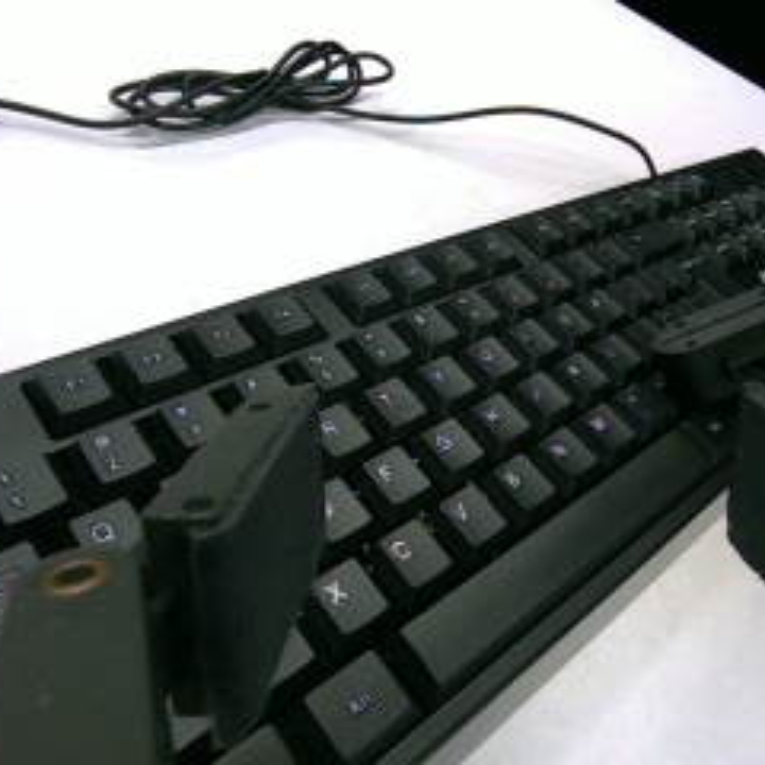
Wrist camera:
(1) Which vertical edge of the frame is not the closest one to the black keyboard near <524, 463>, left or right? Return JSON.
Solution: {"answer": "left"}
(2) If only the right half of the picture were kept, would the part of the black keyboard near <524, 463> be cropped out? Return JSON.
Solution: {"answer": "no"}
